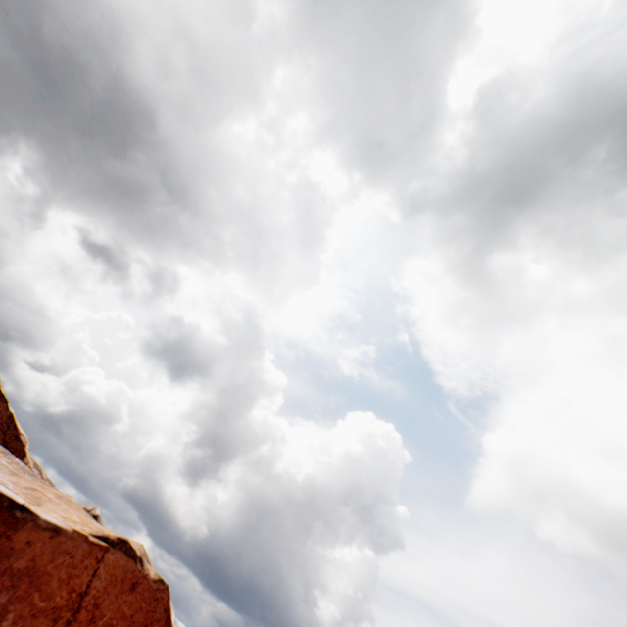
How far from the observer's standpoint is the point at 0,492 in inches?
368

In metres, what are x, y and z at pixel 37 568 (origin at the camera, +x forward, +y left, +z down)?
(9.88, 8.69, 8.05)

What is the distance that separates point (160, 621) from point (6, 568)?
8701mm

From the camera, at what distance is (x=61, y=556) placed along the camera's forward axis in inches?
411

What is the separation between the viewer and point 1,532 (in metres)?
9.13

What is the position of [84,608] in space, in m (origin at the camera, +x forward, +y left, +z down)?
(11.20, 8.17, 10.55)

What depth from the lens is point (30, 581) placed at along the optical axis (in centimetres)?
977

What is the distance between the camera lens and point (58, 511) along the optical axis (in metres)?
12.6

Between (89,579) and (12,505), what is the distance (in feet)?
14.2

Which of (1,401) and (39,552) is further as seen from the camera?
(1,401)

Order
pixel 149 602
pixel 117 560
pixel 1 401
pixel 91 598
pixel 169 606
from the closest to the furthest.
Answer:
pixel 91 598
pixel 117 560
pixel 149 602
pixel 169 606
pixel 1 401

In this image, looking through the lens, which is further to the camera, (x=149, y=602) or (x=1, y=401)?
(x=1, y=401)

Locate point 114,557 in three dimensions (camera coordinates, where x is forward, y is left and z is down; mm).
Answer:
(12156, 7731, 9478)

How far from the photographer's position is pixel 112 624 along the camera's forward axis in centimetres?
1216

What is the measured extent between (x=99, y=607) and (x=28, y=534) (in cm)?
473

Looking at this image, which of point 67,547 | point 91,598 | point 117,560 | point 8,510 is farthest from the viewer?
point 117,560

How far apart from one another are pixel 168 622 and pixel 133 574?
4522mm

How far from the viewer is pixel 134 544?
46.3ft

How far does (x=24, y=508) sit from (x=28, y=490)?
3.89m

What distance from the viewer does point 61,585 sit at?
10.5 meters

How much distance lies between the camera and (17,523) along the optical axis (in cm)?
943

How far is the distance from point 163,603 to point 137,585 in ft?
7.97

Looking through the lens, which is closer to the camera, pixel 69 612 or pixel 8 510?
pixel 8 510
